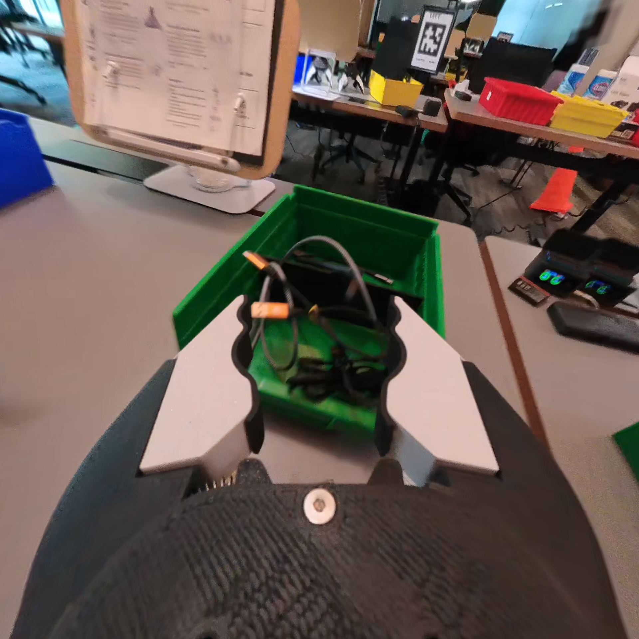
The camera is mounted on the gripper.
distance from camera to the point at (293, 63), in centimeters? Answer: approximately 36.8 centimeters
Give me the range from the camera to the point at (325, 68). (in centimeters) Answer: approximately 150.5 centimeters
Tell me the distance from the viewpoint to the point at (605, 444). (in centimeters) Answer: approximately 29.8 centimeters
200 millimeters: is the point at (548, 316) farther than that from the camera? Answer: yep
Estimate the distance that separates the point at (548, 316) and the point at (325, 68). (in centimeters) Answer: approximately 179.8 centimeters
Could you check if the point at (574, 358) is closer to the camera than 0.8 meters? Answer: yep
